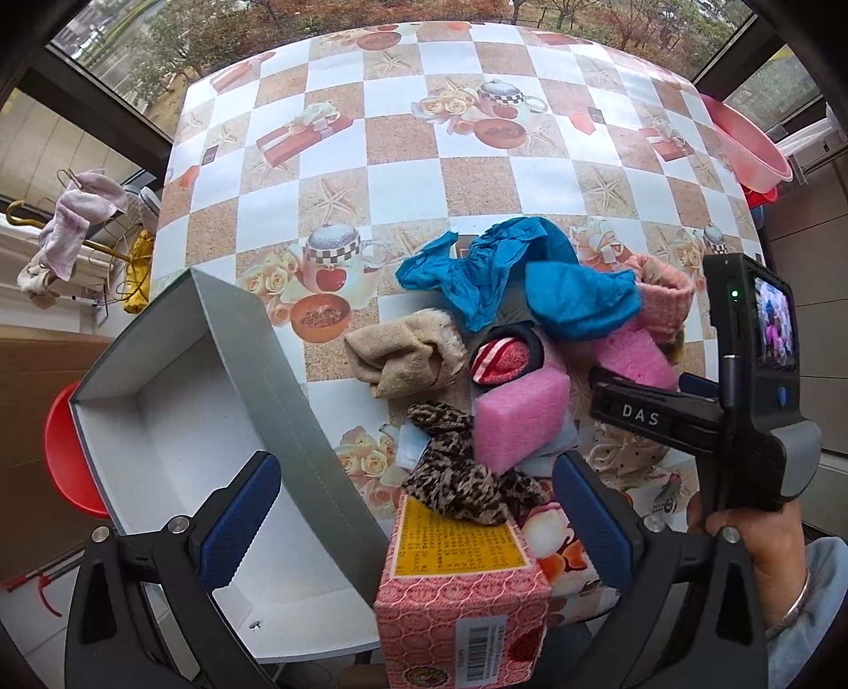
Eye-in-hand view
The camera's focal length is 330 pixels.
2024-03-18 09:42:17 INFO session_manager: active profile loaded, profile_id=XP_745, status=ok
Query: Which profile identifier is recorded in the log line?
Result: The recorded profile identifier is XP_745.
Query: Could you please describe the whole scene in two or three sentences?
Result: A table with a checked, illustrated covering stands beside large windows, through which trees and the ground outside can be seen. A heap of cloth items in blue, beige, pink and animal print lies on it together with pink sponge-like blocks, near an open pale box and a pink patterned carton. Dark gripper jaws appear in the foreground, and a hand on the right holds another black device marked "DAS".
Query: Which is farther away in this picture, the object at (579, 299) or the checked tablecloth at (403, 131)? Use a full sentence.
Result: Comparing the checked tablecloth at (403, 131) and the object at (579, 299), the more distant object is the checked tablecloth.
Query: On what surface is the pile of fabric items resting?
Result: A table with a patterned covering.
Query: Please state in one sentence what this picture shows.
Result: The picture shows a patterned table holding a pile of fabric items and pink sponge-like blocks, with an open box, a patterned carton and a hand holding a black gripper device nearby.
